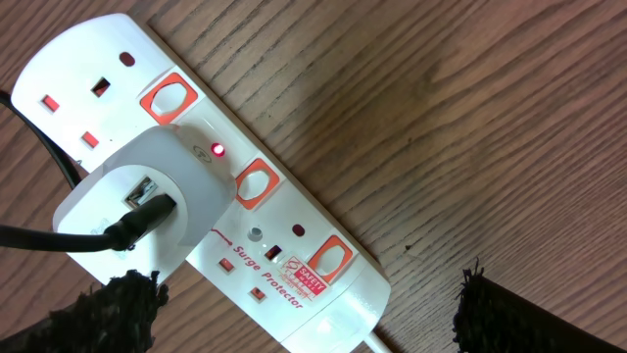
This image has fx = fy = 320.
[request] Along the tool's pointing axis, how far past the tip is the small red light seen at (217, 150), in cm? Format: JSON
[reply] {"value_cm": 6.7}
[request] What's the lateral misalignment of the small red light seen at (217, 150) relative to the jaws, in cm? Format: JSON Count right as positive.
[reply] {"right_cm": -4.4}
